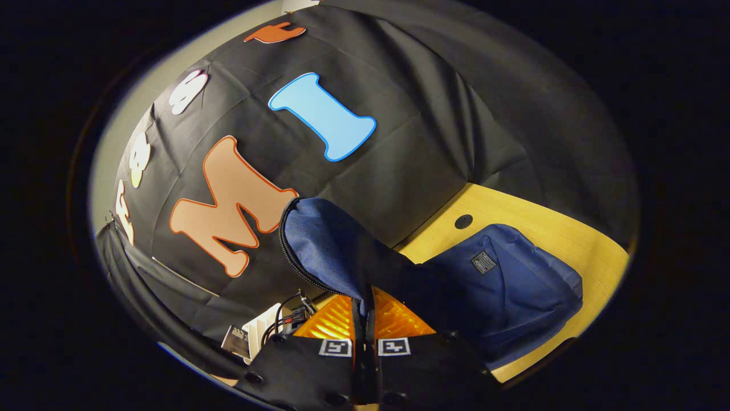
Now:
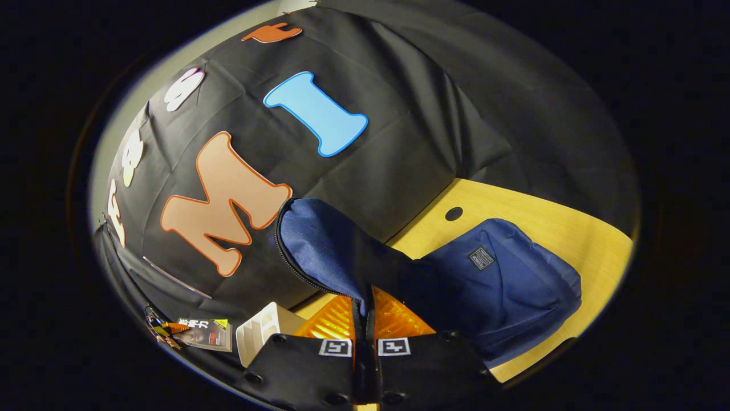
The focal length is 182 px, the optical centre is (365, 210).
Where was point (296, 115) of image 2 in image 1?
[302, 118]
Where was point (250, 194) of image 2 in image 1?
[256, 199]
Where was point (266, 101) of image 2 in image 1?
[270, 104]
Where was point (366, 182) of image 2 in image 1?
[374, 188]
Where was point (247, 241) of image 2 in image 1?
[255, 244]
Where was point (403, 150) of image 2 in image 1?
[413, 155]
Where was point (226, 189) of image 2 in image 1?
[233, 194]
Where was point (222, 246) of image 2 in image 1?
[230, 248]
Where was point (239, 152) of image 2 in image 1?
[245, 156]
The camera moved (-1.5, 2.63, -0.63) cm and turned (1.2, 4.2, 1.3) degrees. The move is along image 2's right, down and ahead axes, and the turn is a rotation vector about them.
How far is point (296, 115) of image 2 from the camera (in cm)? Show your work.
In image 1: (302, 118)
Lens distortion: too large to triangulate
Depth by eye ≈ 38.0 cm
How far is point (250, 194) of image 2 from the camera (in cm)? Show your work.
In image 1: (256, 199)
Lens distortion: too large to triangulate
Depth by eye ≈ 38.0 cm
